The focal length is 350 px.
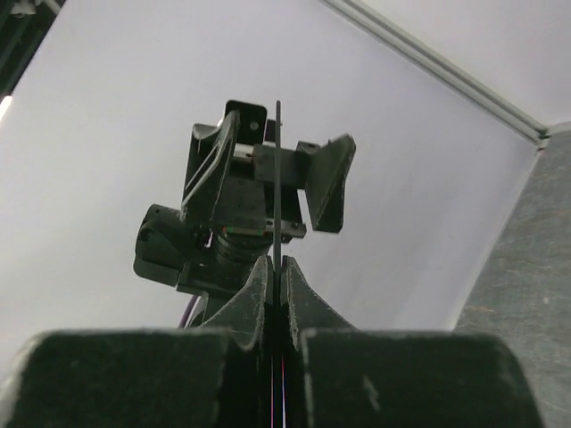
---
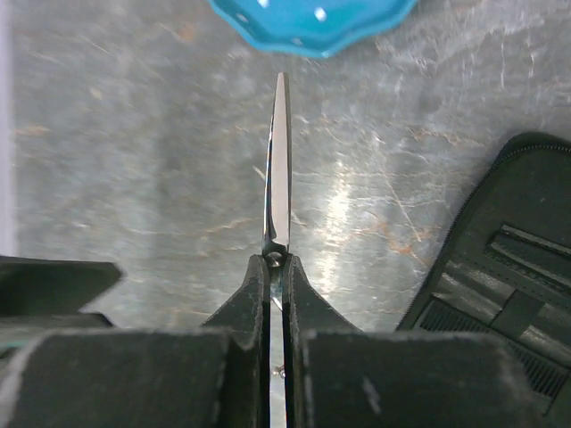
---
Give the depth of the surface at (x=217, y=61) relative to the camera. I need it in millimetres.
297

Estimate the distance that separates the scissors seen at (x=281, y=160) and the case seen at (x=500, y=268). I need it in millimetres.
179

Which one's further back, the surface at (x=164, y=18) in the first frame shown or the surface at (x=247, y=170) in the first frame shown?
surface at (x=164, y=18) in the first frame shown

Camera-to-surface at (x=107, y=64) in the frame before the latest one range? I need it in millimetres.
623

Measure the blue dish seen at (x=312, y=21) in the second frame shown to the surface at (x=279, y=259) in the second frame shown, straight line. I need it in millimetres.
194

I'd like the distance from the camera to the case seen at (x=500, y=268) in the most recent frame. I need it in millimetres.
227

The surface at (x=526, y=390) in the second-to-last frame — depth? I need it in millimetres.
31

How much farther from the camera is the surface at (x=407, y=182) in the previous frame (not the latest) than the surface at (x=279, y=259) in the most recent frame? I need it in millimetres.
589

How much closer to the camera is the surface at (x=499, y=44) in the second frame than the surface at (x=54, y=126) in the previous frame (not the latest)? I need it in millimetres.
396

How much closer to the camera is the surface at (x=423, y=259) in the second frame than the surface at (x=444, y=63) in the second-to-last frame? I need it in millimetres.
448

